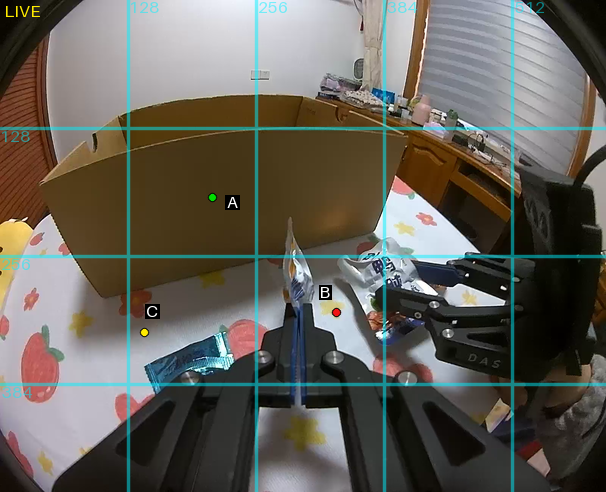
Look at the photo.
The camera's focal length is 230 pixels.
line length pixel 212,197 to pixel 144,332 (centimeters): 12.4
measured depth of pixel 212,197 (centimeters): 15.5
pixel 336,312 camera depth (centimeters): 19.2
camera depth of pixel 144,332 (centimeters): 15.0
